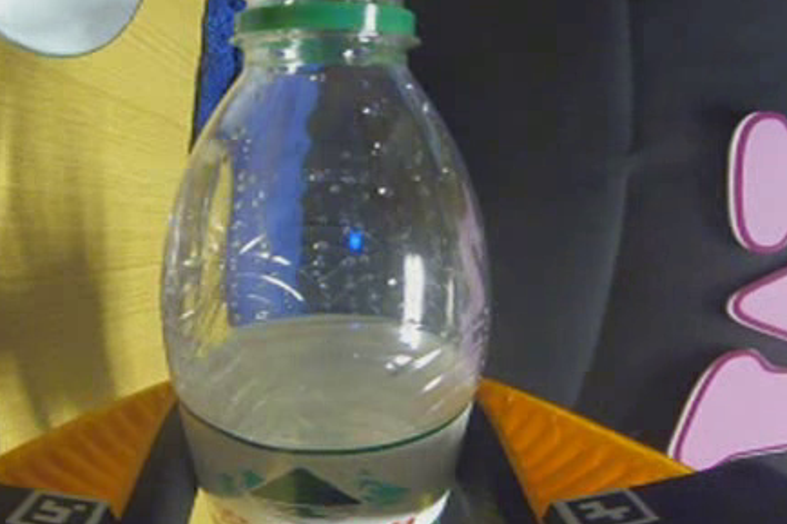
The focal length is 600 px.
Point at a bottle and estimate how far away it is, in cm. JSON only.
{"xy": [329, 238], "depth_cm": 9.9}
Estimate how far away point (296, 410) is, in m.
0.101
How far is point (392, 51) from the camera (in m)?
0.107
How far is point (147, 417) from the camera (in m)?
0.121
